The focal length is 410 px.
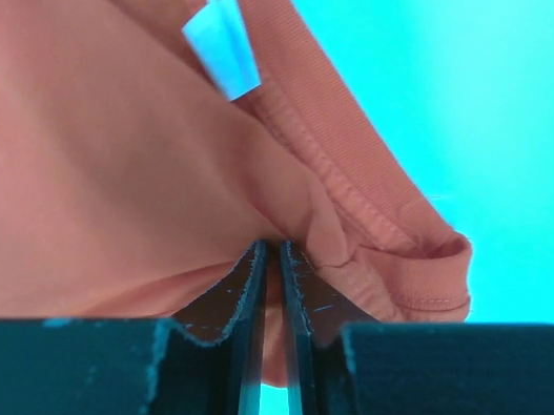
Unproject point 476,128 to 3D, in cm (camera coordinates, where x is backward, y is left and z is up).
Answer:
(-13.6, -6.7, 2.6)

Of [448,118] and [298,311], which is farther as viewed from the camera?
[448,118]

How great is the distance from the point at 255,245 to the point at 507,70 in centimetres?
9.8

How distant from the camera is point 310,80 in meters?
0.13

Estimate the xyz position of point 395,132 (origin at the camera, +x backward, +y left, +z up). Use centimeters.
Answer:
(-13.8, -4.0, 2.5)

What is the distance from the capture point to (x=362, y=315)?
0.08 meters

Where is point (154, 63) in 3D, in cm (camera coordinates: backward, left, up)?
(-13.3, 4.0, 4.7)

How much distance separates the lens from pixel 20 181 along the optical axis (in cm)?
14.5

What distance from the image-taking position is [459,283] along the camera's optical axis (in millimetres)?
144

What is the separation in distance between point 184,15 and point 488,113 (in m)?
0.10

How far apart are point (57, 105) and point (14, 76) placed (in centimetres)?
1.6

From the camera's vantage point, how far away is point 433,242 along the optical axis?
0.467 ft

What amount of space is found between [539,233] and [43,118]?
0.586 ft

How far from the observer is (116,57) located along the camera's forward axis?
13.2 centimetres

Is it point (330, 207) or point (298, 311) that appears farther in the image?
point (330, 207)

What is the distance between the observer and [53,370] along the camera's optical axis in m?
0.03

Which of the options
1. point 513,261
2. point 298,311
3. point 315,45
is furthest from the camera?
point 513,261

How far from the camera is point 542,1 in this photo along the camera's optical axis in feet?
0.40

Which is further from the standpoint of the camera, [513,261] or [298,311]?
[513,261]

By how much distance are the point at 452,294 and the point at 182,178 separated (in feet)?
0.34

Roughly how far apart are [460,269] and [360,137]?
5.8 cm

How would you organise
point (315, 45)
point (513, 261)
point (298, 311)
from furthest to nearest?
point (513, 261) > point (315, 45) > point (298, 311)

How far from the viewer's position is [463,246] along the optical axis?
0.14 meters
